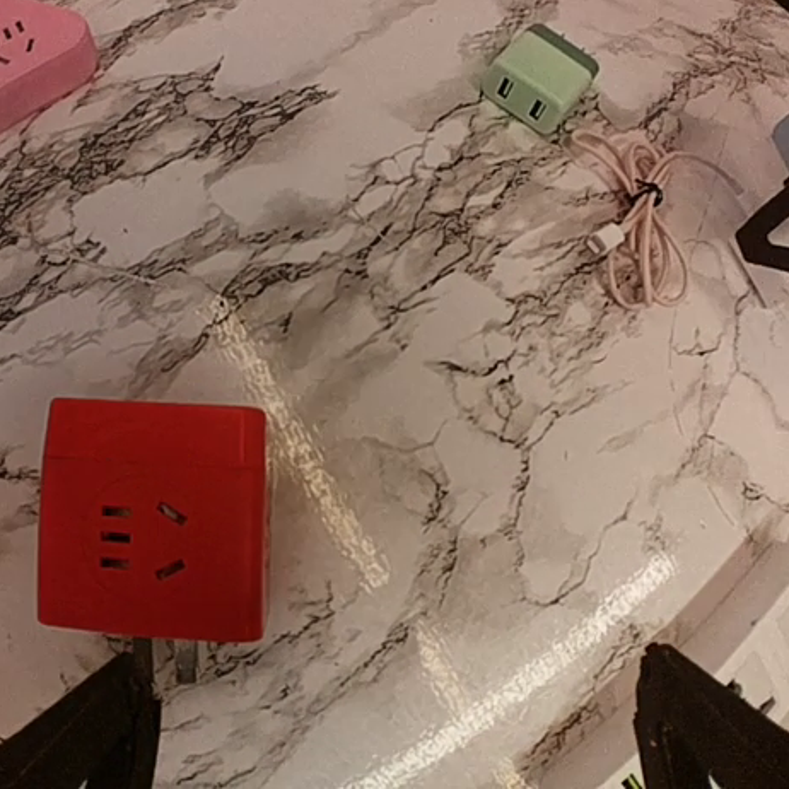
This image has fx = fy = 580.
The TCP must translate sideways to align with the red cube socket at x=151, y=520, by 6 centimetres left.
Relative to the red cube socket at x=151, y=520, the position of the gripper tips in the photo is lower.
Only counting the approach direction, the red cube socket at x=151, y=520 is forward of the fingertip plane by 4 centimetres.
